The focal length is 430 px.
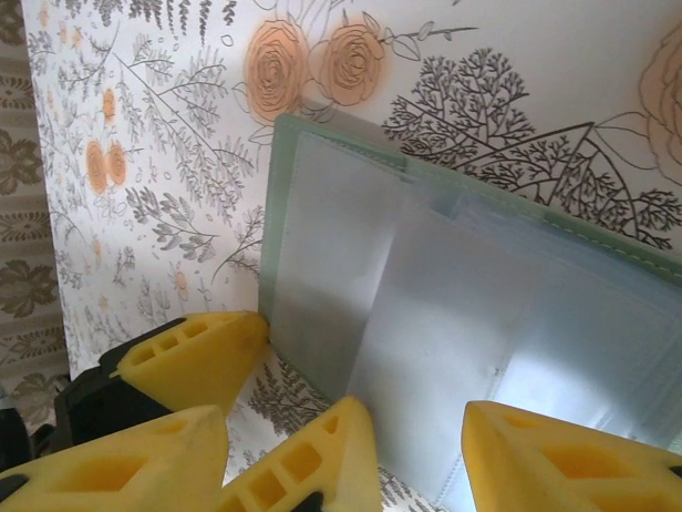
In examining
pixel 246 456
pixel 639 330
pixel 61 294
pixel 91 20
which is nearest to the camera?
pixel 639 330

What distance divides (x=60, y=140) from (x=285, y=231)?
0.996 feet

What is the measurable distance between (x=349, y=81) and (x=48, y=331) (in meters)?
0.54

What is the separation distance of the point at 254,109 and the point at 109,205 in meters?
0.19

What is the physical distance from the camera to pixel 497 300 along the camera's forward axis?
0.378 ft

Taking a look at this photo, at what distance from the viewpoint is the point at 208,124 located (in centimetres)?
21.1

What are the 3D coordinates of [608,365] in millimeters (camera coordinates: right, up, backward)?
(62, -25, -100)

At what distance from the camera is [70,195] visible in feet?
1.23

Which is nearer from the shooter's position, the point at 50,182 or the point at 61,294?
the point at 50,182

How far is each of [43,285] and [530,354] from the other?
56.4 cm

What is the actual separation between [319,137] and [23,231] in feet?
1.57

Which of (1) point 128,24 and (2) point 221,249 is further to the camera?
(1) point 128,24

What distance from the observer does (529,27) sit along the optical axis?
10.8 cm

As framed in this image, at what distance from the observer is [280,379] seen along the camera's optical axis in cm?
20.4

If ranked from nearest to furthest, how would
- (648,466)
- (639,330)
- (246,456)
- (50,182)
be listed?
1. (648,466)
2. (639,330)
3. (246,456)
4. (50,182)

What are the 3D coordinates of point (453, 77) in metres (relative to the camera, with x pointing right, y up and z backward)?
(0.032, 0.051, -0.123)

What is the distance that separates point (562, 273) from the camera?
0.342 ft

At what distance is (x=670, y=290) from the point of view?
9.2 cm

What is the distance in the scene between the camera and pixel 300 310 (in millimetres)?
183

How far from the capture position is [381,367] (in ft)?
0.48

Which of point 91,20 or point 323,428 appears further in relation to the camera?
point 91,20

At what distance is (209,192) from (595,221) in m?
0.17

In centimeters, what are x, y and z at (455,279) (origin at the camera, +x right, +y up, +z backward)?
(3.3, -0.7, -12.3)
